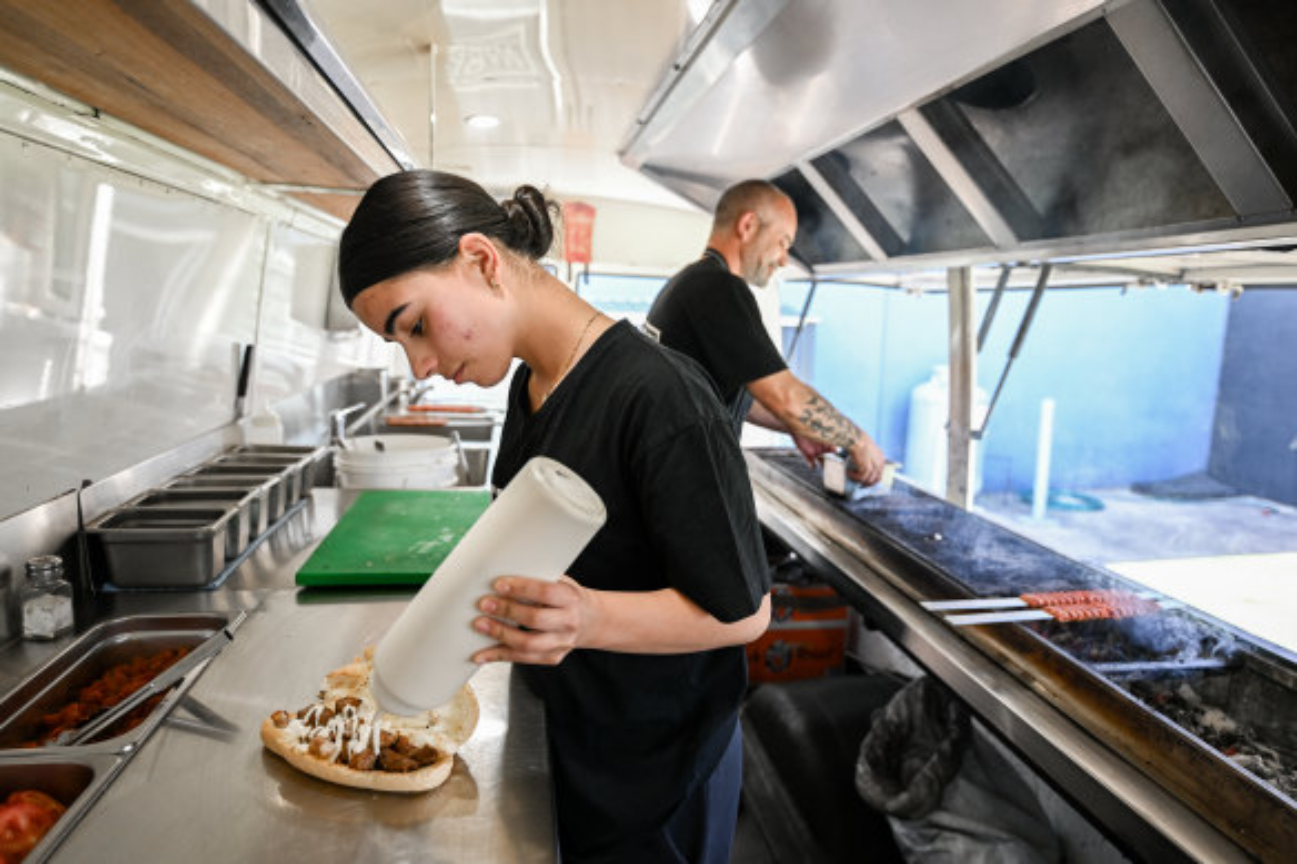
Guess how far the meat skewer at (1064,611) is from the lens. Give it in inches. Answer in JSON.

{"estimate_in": 49.4}

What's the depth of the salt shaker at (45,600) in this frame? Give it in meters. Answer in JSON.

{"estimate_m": 1.043}

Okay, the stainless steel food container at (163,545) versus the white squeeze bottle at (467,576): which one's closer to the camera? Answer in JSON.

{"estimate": "white squeeze bottle"}

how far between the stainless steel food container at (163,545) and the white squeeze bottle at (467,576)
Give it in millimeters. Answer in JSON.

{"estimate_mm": 749}

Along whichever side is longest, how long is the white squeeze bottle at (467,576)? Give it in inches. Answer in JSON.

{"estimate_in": 8.7}

